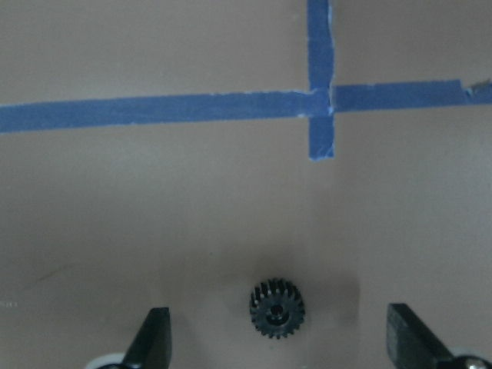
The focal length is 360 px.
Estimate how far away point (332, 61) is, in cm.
13.2
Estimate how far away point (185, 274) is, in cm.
14.6
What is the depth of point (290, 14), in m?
0.128
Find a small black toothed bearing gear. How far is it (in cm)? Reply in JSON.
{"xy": [277, 311], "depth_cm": 14.4}
